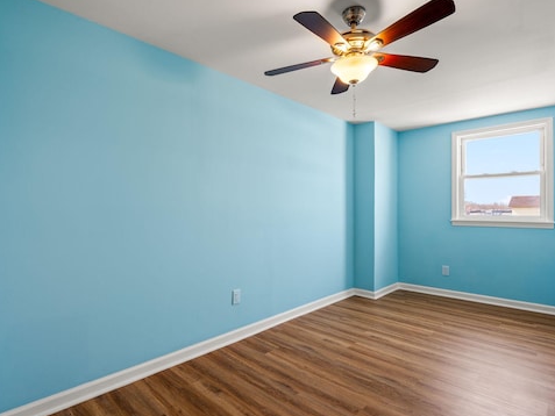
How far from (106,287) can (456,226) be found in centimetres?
430

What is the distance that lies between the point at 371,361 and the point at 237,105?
8.04 feet

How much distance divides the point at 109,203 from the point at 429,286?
14.3 ft

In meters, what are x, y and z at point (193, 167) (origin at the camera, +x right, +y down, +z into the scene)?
(-0.69, -0.33, 2.60)

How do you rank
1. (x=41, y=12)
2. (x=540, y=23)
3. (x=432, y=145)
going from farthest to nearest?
(x=432, y=145) > (x=540, y=23) > (x=41, y=12)

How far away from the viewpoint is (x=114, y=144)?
83.2 inches

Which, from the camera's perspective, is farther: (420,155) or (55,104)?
(420,155)

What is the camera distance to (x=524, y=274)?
4.10m

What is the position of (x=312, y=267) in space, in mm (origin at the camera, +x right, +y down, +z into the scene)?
(396, 705, 3882)

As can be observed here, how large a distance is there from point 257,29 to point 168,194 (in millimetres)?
1318

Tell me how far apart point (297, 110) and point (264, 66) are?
1.00m

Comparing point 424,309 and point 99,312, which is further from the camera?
point 424,309

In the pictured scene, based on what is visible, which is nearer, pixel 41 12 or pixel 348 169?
pixel 41 12

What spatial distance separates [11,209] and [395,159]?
4.64 m

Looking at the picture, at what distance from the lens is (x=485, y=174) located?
14.4 ft

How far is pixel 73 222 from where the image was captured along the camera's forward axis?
75.8 inches

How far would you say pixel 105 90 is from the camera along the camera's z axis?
2.07m

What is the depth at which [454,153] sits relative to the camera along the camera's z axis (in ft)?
14.9

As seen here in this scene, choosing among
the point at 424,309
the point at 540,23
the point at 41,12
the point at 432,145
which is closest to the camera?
the point at 41,12

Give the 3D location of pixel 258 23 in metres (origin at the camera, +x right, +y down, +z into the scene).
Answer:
(-0.13, -1.18, 2.08)

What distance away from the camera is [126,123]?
2.18 meters

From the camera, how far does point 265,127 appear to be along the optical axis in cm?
325

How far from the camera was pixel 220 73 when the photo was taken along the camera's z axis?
2.81m
